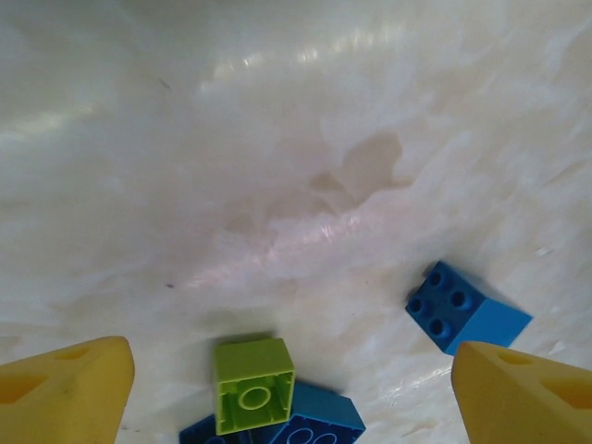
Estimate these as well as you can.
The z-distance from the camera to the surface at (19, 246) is 120 millimeters.
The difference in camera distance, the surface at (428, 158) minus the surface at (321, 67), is 28 millimeters.
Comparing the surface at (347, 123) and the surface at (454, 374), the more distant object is the surface at (347, 123).
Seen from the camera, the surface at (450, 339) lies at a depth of 160 millimeters.
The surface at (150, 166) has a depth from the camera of 121 millimeters.
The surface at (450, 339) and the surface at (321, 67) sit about 126 millimeters from each other.
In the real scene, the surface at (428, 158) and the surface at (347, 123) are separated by 42 millimeters, point to point.
